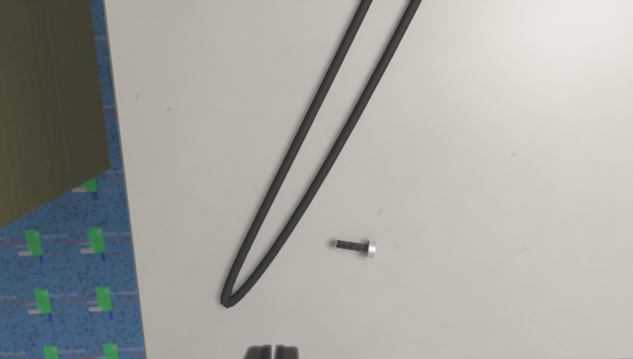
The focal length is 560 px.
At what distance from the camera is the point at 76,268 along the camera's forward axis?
1.346 meters

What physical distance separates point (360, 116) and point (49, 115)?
0.832 metres

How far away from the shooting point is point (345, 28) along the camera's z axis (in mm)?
351

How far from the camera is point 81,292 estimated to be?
1.359m

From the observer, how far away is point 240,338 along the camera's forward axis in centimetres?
39.7

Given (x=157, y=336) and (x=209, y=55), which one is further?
(x=157, y=336)

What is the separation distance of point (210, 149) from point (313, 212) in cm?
8.0

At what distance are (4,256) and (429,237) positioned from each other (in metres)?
1.275

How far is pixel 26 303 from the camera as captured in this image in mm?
1366

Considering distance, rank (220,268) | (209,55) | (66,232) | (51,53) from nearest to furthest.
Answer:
1. (209,55)
2. (220,268)
3. (51,53)
4. (66,232)

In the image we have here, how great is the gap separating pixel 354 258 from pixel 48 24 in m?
0.888

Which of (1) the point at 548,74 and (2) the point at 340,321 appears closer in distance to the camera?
(1) the point at 548,74

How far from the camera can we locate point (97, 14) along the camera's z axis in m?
1.220

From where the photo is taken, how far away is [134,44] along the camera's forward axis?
354mm

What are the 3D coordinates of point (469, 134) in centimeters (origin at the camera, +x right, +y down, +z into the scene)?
(10.0, -2.9, 36.5)

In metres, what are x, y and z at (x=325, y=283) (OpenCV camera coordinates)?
(0.006, 0.072, 0.388)

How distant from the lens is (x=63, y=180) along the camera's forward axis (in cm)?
105.5
